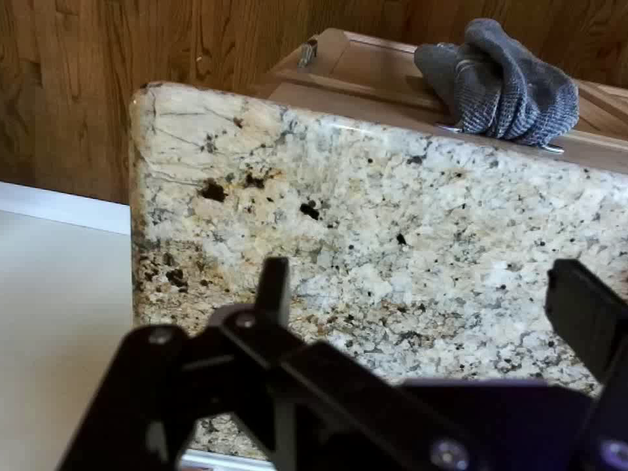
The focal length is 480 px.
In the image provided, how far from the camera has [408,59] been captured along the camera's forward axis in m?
0.726

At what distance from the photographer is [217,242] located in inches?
16.28

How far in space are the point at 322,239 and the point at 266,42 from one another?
3.163 ft

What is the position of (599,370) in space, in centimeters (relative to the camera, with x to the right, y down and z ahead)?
(7.9, 3.7, 13.0)

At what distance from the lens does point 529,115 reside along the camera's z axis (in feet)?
1.433

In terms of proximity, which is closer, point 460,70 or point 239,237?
point 239,237

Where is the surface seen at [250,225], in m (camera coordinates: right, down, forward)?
(-0.053, -0.008, 0.402)

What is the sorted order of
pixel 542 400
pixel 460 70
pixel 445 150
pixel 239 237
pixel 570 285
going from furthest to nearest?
pixel 460 70 → pixel 239 237 → pixel 445 150 → pixel 570 285 → pixel 542 400

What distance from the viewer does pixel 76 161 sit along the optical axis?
4.730ft

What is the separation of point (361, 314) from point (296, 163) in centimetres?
15.0

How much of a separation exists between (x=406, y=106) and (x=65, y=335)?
869 mm

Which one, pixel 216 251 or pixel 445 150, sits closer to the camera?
pixel 445 150

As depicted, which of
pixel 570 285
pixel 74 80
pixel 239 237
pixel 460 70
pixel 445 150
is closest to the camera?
pixel 570 285

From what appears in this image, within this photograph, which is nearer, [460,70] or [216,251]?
[216,251]

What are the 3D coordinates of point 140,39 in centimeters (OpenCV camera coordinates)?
(-44.4, -50.3, 124.9)

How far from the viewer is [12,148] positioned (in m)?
1.448

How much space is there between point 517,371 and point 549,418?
391 mm

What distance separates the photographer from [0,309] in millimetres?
1053

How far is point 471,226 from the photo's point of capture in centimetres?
37.6

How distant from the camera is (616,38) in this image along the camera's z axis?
1.149 metres

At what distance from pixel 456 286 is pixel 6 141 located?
4.874ft

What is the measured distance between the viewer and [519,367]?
43.5cm

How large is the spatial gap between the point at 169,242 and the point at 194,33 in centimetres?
97.4
